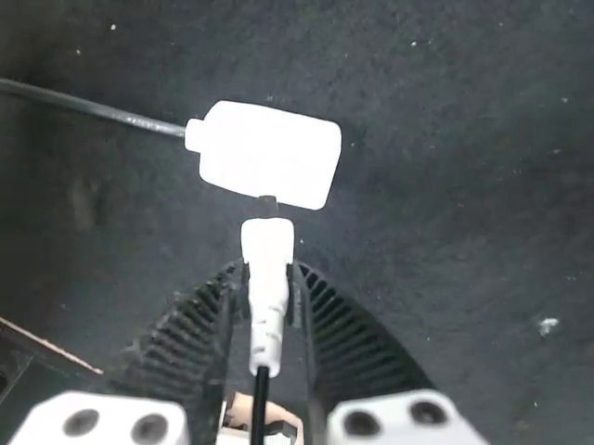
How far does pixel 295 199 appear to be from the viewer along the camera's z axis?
159mm

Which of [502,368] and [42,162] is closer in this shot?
[42,162]

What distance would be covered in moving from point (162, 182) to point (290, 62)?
7.3 cm

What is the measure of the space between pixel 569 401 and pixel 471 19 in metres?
0.215

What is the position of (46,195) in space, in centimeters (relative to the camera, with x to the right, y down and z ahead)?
(-10.7, -0.9, 18.6)

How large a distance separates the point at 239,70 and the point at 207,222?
0.068 meters

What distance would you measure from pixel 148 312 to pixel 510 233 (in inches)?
6.95

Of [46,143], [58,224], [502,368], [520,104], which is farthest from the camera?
[502,368]

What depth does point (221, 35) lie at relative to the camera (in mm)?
145

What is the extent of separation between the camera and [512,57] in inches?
5.60

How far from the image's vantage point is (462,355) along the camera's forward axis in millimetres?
219

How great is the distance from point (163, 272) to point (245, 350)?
0.202 ft

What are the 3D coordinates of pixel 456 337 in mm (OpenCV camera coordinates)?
(83, 61, 213)

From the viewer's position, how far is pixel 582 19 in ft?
0.442

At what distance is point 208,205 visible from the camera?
0.182 metres

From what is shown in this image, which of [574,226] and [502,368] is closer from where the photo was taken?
[574,226]

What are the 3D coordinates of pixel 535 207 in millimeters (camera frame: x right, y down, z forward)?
(98, -4, 171)

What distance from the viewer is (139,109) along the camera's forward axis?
0.531ft

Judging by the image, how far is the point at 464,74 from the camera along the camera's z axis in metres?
0.146

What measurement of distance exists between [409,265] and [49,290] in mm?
180

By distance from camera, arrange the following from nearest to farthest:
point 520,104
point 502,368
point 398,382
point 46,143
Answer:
point 398,382, point 520,104, point 46,143, point 502,368

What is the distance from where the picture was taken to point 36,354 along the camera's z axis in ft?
0.791
